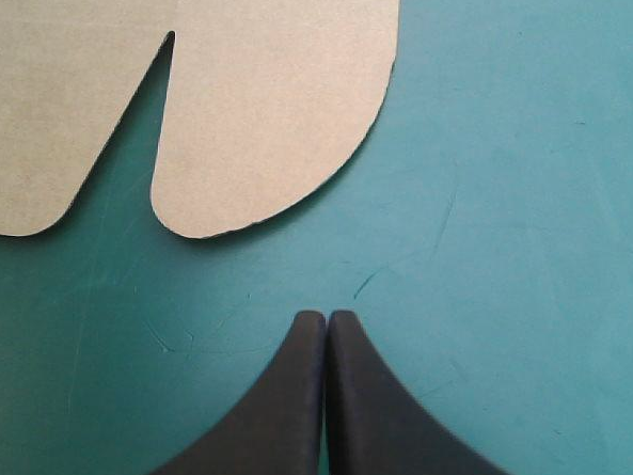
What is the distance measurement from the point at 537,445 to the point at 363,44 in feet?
0.562

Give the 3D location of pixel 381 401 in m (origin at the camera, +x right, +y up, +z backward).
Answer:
(0.010, -0.025, -0.083)

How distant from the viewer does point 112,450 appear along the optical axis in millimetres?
196

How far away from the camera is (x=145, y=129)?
224 mm

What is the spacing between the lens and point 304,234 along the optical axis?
8.27 inches

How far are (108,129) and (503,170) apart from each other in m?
0.165

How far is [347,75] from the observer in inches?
8.87

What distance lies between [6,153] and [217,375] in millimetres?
128

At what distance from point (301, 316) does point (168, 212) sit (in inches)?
4.60

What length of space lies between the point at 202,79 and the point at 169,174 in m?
0.045

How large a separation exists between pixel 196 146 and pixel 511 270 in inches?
5.33

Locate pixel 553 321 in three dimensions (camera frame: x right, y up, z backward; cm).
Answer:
(8.7, -3.1, -19.8)

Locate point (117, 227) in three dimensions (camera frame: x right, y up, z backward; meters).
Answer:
(-0.080, 0.004, -0.214)

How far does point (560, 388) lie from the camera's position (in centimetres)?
19.1

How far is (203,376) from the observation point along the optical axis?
0.655ft

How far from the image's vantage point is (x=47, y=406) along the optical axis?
0.653 ft

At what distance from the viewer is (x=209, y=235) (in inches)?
8.19

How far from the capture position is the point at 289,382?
88 mm
